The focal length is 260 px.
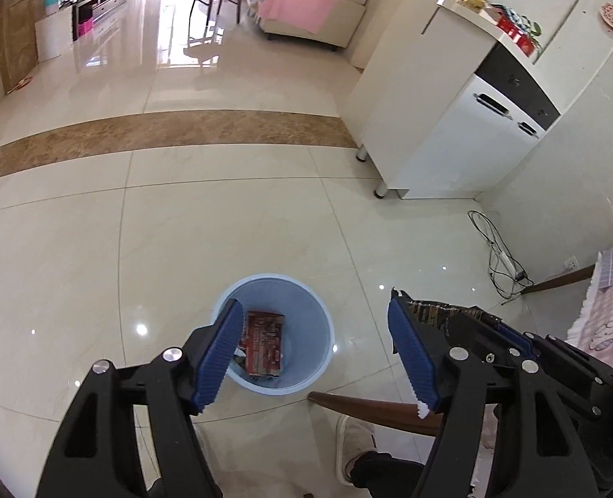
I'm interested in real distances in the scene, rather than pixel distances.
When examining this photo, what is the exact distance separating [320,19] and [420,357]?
2520mm

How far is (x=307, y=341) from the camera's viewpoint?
2.017ft

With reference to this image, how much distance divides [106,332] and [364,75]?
5.005ft

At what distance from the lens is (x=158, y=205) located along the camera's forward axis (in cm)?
80.0

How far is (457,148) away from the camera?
91.1cm

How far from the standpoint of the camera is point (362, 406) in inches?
19.28

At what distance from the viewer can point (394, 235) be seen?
1.078m

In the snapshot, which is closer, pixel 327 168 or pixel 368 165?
pixel 327 168

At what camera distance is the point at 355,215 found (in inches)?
41.64

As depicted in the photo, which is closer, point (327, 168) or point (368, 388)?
point (368, 388)

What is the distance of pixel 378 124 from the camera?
1.053 m

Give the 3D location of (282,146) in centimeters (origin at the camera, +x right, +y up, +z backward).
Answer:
(-10.9, 45.5, -111.9)

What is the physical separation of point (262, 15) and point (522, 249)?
2.570 metres

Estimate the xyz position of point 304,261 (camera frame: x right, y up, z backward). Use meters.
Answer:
(-0.008, -0.042, -0.885)

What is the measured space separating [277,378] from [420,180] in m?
0.979

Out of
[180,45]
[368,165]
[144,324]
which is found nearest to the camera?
[144,324]

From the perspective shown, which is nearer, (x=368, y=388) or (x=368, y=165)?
(x=368, y=388)

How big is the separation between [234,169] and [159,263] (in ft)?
1.535

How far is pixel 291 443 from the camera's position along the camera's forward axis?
599 mm

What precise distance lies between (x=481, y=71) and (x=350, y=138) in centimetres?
83.3

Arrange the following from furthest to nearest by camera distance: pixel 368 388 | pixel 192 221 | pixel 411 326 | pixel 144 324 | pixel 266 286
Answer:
pixel 192 221 → pixel 368 388 → pixel 144 324 → pixel 266 286 → pixel 411 326

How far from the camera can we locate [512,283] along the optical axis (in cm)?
121.2

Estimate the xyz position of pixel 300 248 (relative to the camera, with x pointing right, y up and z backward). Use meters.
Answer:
(-0.020, 0.001, -0.906)
